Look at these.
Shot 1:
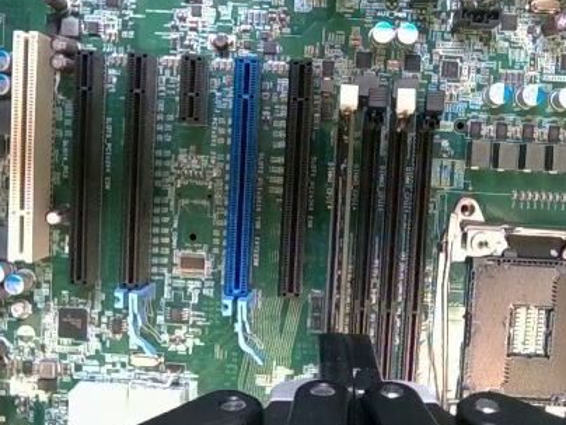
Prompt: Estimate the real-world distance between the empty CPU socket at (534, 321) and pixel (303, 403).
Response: 5.7 inches

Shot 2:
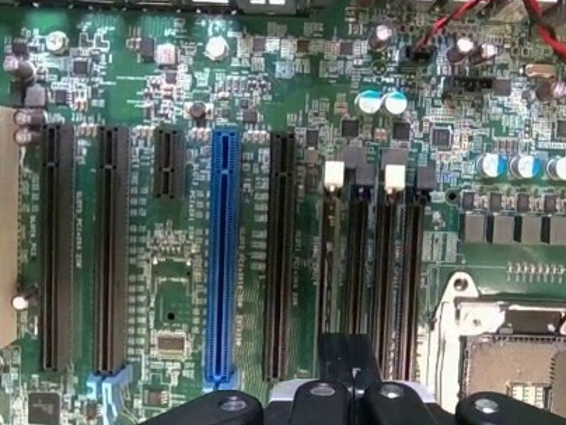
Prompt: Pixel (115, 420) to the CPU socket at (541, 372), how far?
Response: 6.2 inches

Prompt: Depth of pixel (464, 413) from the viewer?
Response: 4.1 inches

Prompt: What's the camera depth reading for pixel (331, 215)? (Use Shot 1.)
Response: 8.5 inches

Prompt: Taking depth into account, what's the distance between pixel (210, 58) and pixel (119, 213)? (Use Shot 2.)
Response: 2.6 inches

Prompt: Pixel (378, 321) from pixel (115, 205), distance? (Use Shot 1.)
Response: 4.5 inches

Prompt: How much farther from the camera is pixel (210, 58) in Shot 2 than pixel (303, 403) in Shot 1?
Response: 3.6 inches

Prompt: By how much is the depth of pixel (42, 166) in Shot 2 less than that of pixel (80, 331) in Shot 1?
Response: 1.2 inches

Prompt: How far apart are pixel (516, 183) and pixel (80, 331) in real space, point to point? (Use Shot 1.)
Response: 7.2 inches

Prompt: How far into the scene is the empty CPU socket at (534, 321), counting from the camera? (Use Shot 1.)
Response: 8.5 inches

